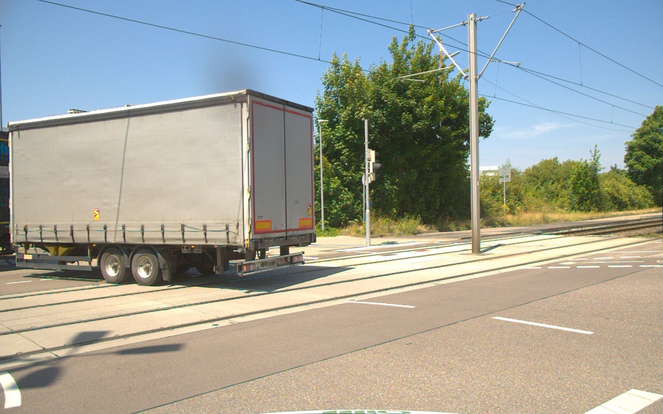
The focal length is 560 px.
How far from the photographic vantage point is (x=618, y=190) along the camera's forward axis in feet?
174

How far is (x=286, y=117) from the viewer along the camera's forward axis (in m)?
11.2

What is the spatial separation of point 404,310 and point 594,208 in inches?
1808

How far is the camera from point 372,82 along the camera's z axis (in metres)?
29.9

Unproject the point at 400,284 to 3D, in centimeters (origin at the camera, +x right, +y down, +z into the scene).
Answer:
(131, 159, 1158)

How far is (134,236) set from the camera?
1196 cm

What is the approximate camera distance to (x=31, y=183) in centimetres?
1365

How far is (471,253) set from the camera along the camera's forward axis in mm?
17395

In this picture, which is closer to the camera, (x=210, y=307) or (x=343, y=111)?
(x=210, y=307)

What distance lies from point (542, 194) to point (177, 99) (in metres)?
40.8

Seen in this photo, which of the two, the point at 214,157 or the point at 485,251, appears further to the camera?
the point at 485,251

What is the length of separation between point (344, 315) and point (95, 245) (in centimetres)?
785

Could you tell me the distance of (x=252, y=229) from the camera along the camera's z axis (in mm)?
10527

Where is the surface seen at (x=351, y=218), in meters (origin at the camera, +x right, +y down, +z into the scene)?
(0.73, 0.71, 28.68)

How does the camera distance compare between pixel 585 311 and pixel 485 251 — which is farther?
pixel 485 251

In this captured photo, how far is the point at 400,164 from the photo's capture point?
31233 millimetres

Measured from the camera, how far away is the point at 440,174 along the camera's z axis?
108 feet

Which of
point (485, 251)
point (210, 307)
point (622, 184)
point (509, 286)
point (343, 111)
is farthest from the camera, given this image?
point (622, 184)

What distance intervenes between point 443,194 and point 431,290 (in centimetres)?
2425

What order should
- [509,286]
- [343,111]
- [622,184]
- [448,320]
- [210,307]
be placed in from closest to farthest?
1. [448,320]
2. [210,307]
3. [509,286]
4. [343,111]
5. [622,184]

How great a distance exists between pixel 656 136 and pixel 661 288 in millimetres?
57764

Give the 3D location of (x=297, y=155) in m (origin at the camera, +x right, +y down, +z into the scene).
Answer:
(-0.82, -0.95, 11.46)

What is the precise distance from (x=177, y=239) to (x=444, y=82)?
21.5 m
